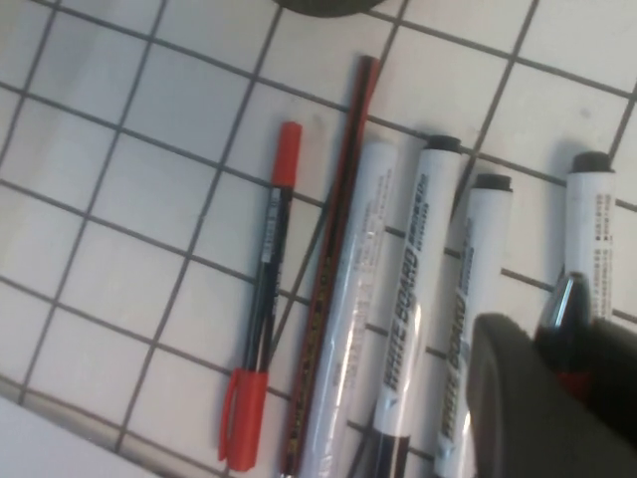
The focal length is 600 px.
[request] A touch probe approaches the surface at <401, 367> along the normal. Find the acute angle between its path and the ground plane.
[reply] ~72 deg
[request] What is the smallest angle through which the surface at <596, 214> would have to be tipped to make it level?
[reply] ~5 deg
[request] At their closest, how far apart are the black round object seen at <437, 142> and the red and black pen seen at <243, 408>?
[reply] ~4.8 cm
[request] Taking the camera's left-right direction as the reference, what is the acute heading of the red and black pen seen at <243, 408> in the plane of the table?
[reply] ~81 deg
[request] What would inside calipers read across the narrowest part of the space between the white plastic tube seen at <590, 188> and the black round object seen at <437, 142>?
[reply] ~4.2 cm
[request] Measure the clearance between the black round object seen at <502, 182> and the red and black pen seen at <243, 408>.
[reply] ~6.8 cm
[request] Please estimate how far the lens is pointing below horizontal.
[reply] ~82 deg
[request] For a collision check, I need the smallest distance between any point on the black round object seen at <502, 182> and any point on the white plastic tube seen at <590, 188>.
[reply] ~2.1 cm
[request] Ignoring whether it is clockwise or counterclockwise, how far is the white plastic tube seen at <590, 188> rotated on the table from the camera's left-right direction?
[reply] ~89 deg
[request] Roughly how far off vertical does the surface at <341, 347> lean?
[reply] ~86 deg
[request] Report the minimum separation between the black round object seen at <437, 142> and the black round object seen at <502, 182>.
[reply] ~1.2 cm
